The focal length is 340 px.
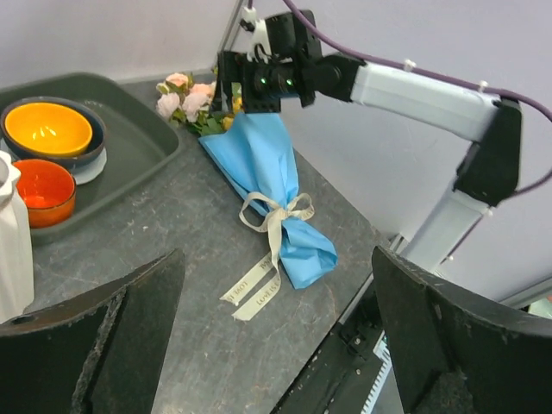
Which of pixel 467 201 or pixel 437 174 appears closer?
pixel 467 201

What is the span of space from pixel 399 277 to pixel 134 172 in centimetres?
61.9

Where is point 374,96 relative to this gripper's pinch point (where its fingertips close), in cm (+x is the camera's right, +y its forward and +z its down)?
(13.0, 31.1, -17.2)

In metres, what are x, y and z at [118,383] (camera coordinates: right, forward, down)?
(-0.043, 0.089, 0.047)

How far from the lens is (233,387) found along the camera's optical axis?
48.8 centimetres

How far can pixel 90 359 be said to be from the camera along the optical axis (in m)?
0.08

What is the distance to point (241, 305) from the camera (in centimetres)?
57.4

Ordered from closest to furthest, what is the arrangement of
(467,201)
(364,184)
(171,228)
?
(467,201) < (171,228) < (364,184)

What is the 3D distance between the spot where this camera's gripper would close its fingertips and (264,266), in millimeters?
506

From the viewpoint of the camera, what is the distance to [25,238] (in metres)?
0.34

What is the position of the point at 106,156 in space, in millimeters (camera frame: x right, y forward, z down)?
(-312, 601, -93)

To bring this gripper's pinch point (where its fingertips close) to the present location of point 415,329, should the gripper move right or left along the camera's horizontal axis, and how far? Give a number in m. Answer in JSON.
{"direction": "right", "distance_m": 0.041}

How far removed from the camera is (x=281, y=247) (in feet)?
2.14

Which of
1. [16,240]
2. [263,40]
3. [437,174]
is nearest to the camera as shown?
[16,240]

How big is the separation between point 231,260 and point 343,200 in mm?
399

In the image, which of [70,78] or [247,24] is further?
[70,78]

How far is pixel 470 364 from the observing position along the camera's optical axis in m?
0.07

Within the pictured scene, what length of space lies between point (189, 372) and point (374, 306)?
1.208 ft

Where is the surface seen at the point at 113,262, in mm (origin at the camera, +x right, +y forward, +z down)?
(-257, 516, 83)

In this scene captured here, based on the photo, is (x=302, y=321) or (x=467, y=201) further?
(x=302, y=321)

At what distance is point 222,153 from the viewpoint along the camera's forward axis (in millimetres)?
711

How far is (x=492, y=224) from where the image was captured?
78.4 cm

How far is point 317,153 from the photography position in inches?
38.10

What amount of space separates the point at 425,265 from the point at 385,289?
1.497ft

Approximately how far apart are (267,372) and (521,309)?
0.68 metres

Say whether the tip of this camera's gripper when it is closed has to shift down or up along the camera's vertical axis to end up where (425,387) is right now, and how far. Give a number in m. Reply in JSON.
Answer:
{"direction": "down", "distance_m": 0.031}

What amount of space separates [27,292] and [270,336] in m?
0.35
